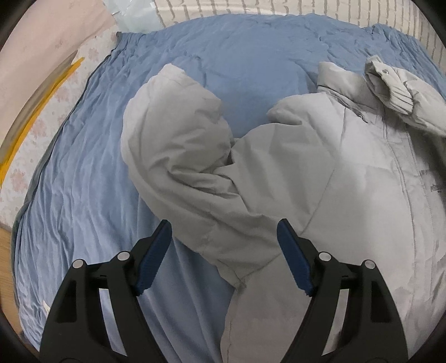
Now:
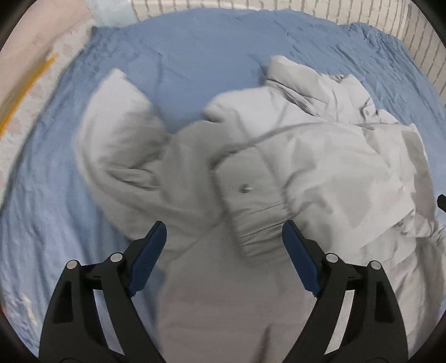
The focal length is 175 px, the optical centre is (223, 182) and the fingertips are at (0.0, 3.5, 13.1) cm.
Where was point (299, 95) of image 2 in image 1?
[352, 103]
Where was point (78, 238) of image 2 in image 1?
[117, 249]
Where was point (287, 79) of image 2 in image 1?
[340, 86]
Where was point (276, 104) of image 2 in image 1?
[338, 110]
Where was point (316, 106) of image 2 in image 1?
[369, 114]
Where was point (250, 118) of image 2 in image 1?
[323, 121]
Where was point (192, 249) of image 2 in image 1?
[275, 261]
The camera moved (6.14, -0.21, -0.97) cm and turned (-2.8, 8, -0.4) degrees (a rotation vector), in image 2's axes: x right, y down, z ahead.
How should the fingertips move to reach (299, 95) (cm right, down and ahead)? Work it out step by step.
Same point in image 1: (352, 103)
Lens distortion: too large to triangulate
Depth: about 23.4 cm
Right of the camera: about 12.2 cm
Down from the camera: about -13.8 cm
Offset = (right, down, depth) - fingertips = (12.2, -13.8, 23.4) - (0.0, 3.5, 13.1) = (12.2, -17.3, 10.3) cm
Between the fingers? no
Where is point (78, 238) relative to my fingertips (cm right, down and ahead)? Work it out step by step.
Same point in image 1: (117, 249)
Lens distortion: too large to triangulate
Depth: about 20.7 cm
Right of the camera: about -24.6 cm
Down from the camera: about 9.6 cm
Offset = (right, down, depth) - fingertips = (-24.6, 9.6, 20.7) - (0.0, 3.5, 13.1) = (-24.6, 6.1, 7.6) cm
Between the fingers? no
